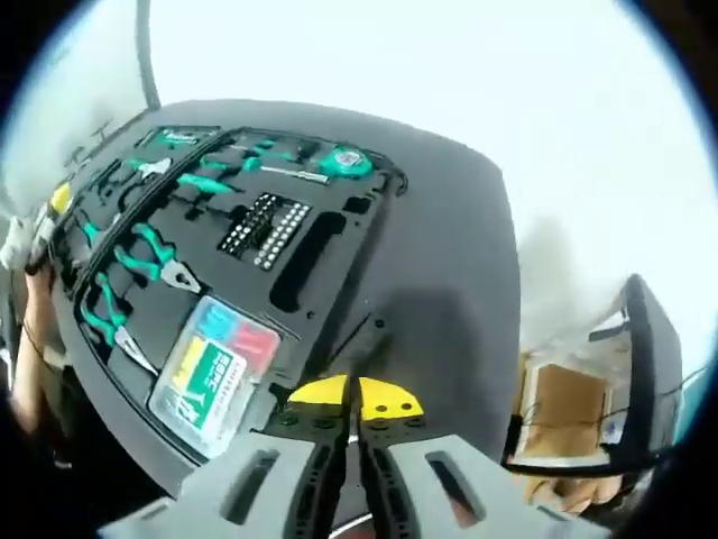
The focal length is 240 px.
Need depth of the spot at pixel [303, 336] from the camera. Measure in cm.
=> 15.3 cm
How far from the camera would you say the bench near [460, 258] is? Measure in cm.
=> 24.3 cm
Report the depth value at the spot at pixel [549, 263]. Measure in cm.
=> 56.1 cm
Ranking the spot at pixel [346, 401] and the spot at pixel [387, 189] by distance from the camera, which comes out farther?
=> the spot at pixel [387, 189]
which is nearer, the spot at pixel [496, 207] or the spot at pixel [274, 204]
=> the spot at pixel [274, 204]
